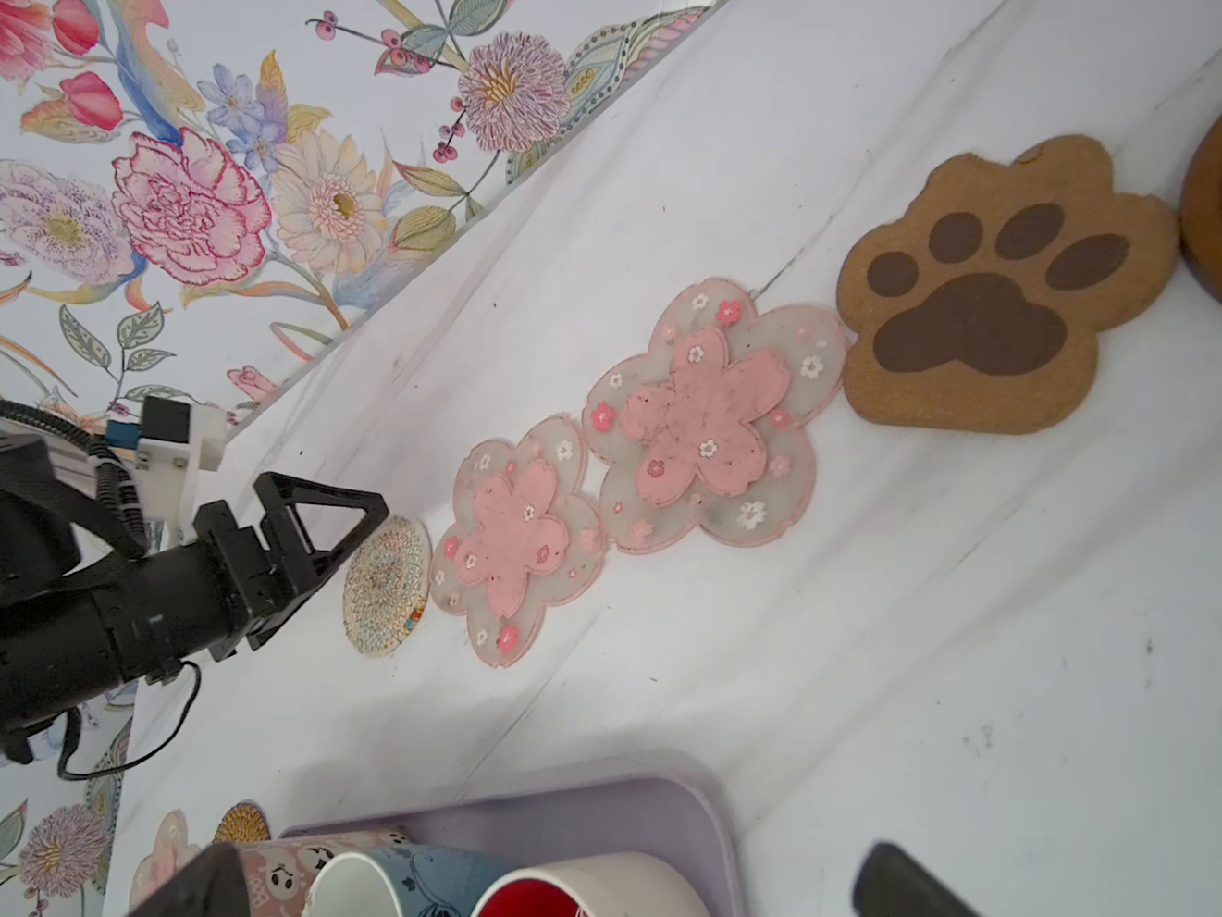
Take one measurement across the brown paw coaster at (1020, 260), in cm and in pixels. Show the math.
Real size ≈ 11.0 cm
Edge pixels: (906, 212), (1092, 381)
Apparent size = √((1092 − 906)² + (381 − 212)²) = 251 px
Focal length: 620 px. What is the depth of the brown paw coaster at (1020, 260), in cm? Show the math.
Distance from the camera = focal length × real size ÷ apparent size = 620 × 11.0 ÷ 251 = 27.2 cm
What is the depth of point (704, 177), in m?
0.386
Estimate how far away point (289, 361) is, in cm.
73.6
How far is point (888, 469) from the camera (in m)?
0.274
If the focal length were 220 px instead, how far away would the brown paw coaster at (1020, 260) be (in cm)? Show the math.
Distance from the camera = focal length × real size ÷ apparent size = 220 × 11.0 ÷ 251 = 9.6 cm
